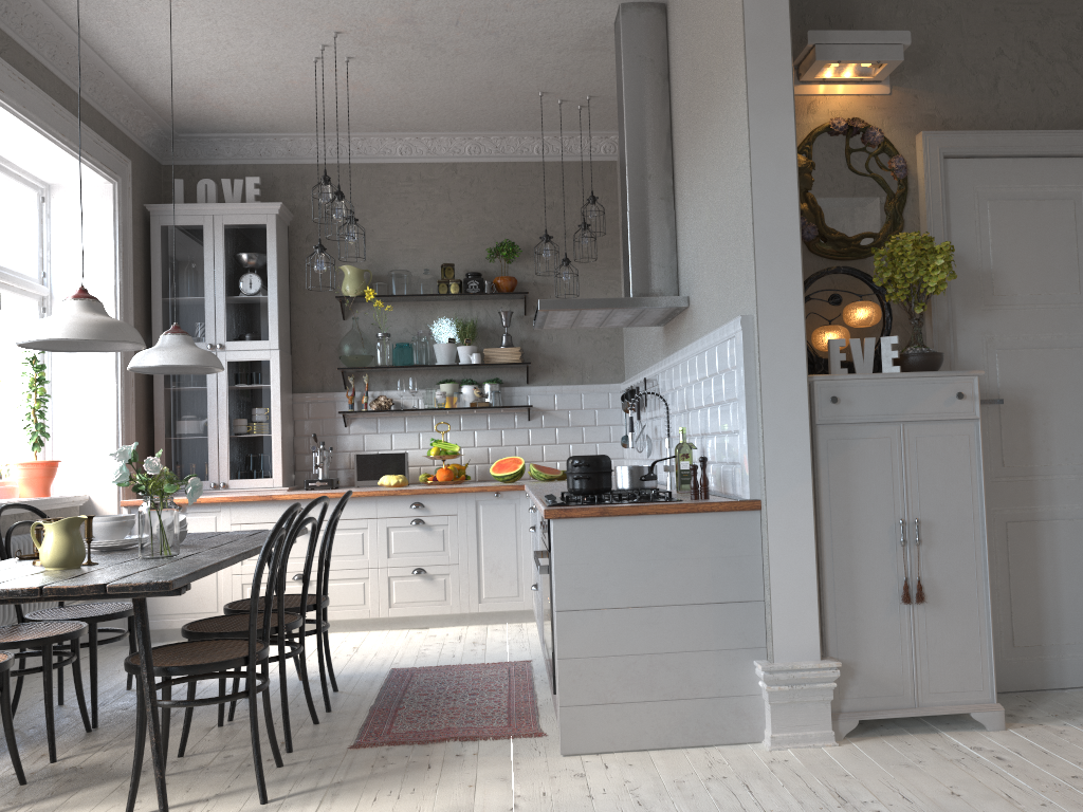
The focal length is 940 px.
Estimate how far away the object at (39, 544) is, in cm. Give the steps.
Edges: (48, 517), (39, 566)
True size: about 17.3 cm
Size in the image = sqrt((48 - 39)^2 + (566 - 517)^2) = 50 px
Distance = focal length * true size / size in the image = 940 * 17.3 / 50 = 325.2 cm
